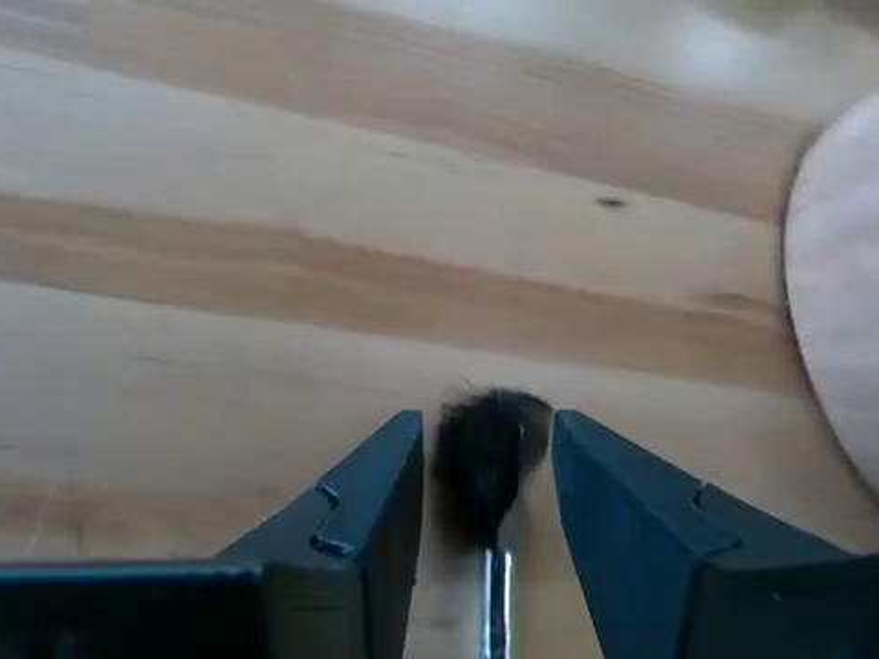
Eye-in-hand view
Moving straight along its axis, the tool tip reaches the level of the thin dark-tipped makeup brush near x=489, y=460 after 9 millimetres.
